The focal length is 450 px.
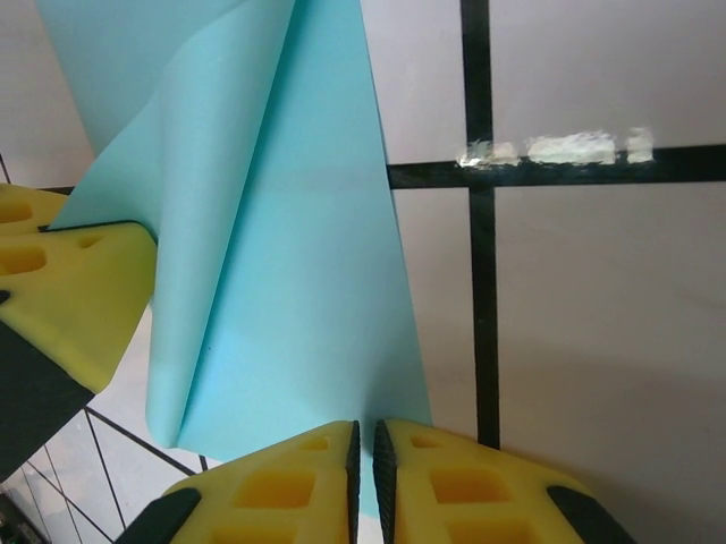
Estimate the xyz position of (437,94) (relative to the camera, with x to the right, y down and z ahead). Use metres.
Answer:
(0.011, -0.026, 0.064)

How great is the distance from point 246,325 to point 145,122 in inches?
1.93

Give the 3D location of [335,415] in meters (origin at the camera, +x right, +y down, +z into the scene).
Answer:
(-0.006, 0.030, 0.098)

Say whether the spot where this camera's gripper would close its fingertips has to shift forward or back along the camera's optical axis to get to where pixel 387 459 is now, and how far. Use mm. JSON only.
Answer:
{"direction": "back", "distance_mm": 17}

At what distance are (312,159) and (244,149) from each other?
0.041ft

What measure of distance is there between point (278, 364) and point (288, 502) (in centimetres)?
3.8

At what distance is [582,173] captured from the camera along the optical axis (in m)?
0.056

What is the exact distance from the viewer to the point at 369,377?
0.291 feet

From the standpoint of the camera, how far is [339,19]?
2.72 inches

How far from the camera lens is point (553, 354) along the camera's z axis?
6.5 centimetres

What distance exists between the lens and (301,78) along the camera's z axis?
76mm

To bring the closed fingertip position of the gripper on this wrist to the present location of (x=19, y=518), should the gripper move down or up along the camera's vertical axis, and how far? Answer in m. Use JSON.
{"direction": "down", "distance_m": 0.201}

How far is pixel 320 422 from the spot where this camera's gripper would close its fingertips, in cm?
1.5

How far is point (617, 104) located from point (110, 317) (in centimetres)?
11.0

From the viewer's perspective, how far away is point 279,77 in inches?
3.09

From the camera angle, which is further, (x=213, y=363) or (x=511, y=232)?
(x=213, y=363)

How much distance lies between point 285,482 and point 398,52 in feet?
0.222

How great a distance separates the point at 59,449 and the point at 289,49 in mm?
293

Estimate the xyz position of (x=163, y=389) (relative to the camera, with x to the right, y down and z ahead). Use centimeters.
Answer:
(-5.4, 3.0, 12.1)

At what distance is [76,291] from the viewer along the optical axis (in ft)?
0.318

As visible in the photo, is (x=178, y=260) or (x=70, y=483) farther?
(x=70, y=483)

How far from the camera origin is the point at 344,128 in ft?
0.243

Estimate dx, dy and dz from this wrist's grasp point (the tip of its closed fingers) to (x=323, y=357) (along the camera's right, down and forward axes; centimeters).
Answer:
(-1.0, -1.7, 0.1)

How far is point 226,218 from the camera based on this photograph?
0.293 ft

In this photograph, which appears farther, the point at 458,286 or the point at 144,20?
the point at 144,20

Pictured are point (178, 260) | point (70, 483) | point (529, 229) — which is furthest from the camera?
point (70, 483)

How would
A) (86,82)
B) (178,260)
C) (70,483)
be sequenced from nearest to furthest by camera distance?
1. (178,260)
2. (86,82)
3. (70,483)
